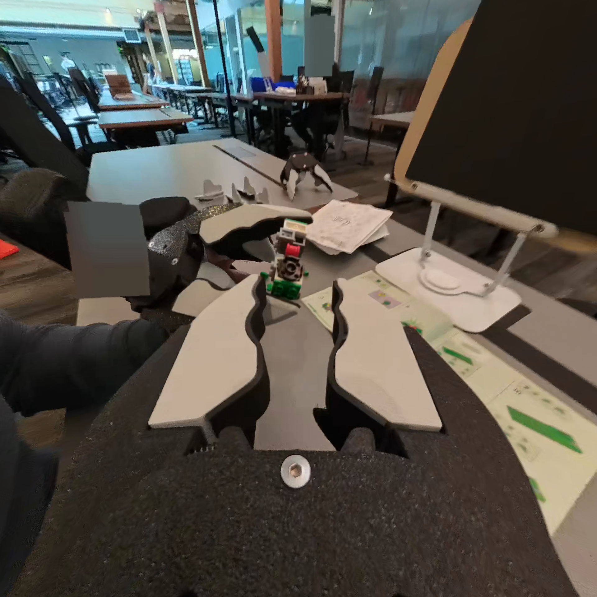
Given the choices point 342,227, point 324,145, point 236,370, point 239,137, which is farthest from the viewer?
point 239,137

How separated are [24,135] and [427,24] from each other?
4823mm

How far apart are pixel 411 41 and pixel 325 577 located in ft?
17.694

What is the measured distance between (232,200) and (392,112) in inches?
191.55

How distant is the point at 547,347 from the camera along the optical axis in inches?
14.76

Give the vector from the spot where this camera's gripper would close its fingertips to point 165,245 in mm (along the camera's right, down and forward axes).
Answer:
(-108, -33, 60)

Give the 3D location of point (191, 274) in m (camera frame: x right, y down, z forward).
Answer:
(-0.085, -0.019, 0.199)

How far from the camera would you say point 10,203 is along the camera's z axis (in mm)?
132

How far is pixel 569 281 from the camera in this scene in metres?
1.547

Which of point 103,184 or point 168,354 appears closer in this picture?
point 168,354

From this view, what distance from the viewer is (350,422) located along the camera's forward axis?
7.1cm

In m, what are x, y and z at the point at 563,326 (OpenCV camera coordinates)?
(0.430, 0.045, 0.406)

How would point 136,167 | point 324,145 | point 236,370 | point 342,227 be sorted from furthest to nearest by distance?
point 324,145
point 136,167
point 342,227
point 236,370

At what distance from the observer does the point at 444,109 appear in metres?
0.395

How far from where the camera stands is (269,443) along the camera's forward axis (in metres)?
0.285

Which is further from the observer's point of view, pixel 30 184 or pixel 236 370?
pixel 30 184

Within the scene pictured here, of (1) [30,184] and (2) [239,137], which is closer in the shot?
(1) [30,184]

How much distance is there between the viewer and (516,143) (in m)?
0.328

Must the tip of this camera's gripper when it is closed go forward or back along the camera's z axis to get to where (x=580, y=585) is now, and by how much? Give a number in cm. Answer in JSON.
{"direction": "forward", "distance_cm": 5.8}

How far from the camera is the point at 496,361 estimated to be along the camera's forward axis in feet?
1.172

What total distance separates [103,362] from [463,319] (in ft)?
1.690

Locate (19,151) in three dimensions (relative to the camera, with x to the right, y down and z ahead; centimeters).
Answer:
(-73.7, -38.9, 66.2)

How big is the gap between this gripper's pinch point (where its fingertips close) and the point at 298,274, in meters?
0.005

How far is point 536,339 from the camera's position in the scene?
0.387m

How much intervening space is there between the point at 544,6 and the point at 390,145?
5159 millimetres

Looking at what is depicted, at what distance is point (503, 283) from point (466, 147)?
0.274m

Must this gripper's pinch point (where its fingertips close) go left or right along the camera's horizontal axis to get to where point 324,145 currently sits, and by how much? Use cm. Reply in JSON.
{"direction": "right", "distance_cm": 35.6}
